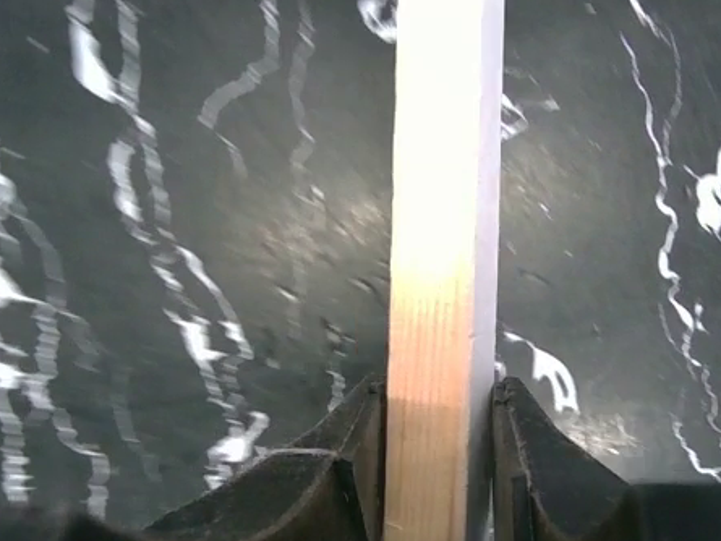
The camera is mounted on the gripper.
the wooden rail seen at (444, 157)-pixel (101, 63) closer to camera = the wooden rail seen at (444, 157)
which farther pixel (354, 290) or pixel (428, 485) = pixel (354, 290)
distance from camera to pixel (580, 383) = 24.9 centimetres
